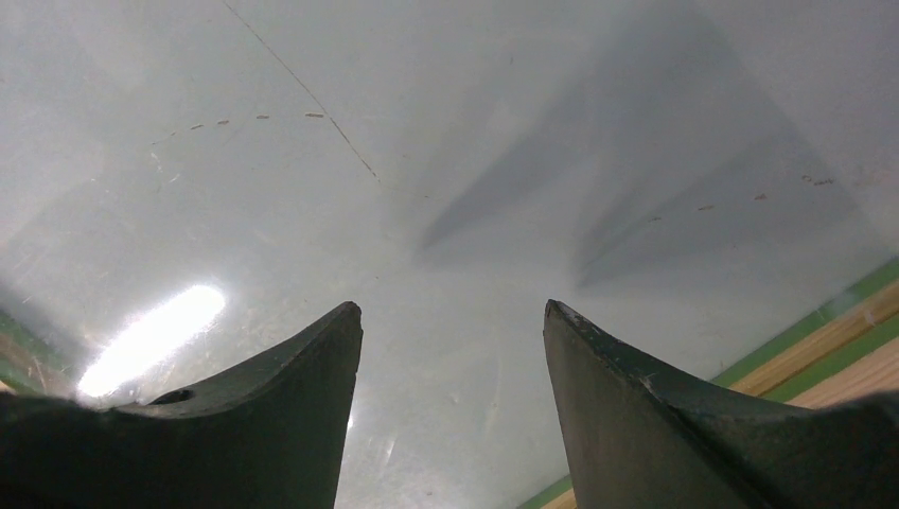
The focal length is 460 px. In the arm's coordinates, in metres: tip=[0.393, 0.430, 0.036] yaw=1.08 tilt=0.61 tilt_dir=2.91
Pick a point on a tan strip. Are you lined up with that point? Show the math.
Tan strip: at (791, 361)
Spot straight below the gripper: (459, 291)
Error right in the image ≈ 0.107 m
Error up in the image ≈ -0.014 m
Image right, in the arm's axes = (cos(yaw), sin(yaw)) = (cos(1.08), sin(1.08)) = (0.471, 0.882)
Image up, in the arm's axes = (-sin(yaw), cos(yaw)) = (-0.882, 0.471)
Move = error right · image right + error up · image up = 0.107 · (0.471, 0.882) + (-0.014) · (-0.882, 0.471) = (0.063, 0.088) m
Target = tip + move = (0.393, 0.430) + (0.063, 0.088) = (0.456, 0.518) m
Distance to move = √(0.063² + 0.088²) = 0.108 m
Lined up (within 0.02 m)? 0.108 ≥ 0.02, so no
